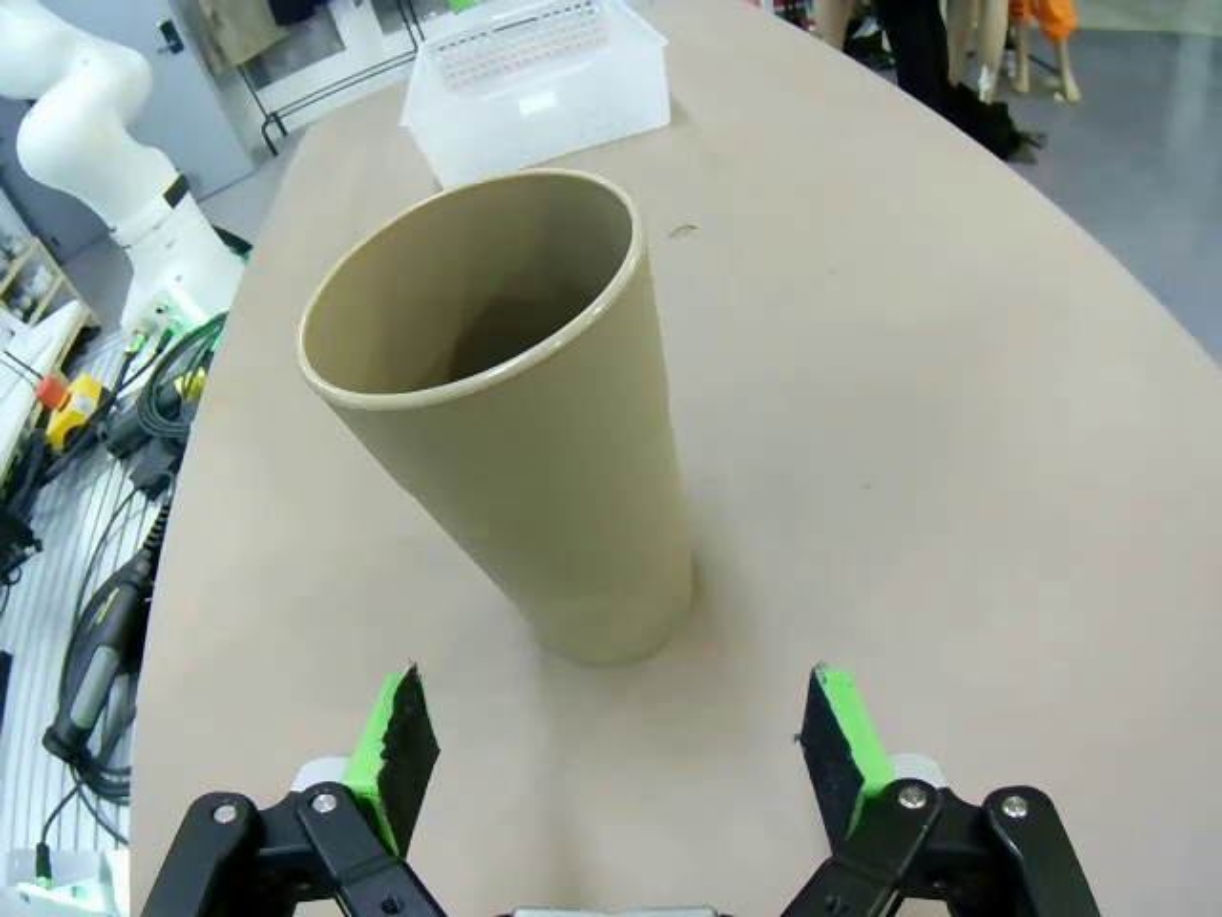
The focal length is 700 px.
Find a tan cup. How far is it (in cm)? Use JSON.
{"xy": [482, 342], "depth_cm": 21.2}
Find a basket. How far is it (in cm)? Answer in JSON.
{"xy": [527, 85], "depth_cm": 45.4}
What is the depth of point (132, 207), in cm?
61.5
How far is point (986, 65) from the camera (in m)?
1.646
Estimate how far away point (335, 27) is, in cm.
293.7
